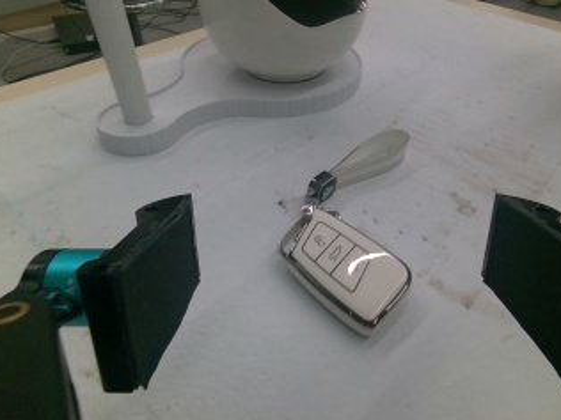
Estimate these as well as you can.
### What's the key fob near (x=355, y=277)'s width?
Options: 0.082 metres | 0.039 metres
0.039 metres

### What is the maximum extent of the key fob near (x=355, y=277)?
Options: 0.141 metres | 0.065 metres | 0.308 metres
0.065 metres

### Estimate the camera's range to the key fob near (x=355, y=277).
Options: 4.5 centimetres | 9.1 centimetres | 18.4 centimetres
18.4 centimetres

